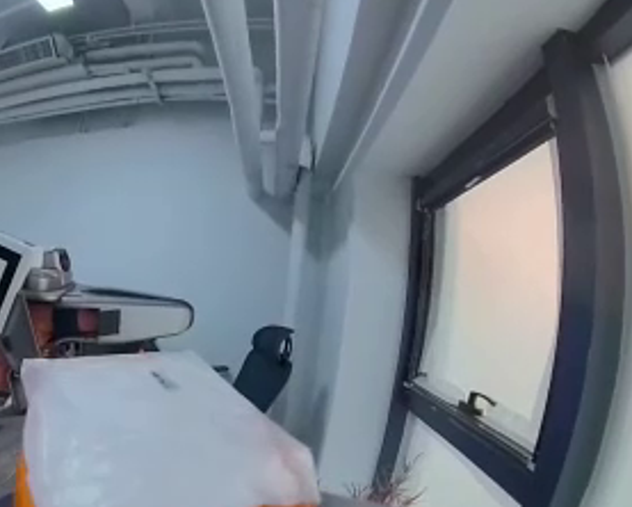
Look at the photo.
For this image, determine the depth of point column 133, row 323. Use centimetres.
22.7 cm

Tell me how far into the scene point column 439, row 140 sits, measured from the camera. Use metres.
1.256 m

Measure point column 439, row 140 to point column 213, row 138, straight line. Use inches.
77.1 in

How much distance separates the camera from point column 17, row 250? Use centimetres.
17.1 cm

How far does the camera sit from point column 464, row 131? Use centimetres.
117.6 cm

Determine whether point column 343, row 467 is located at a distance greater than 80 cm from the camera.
yes

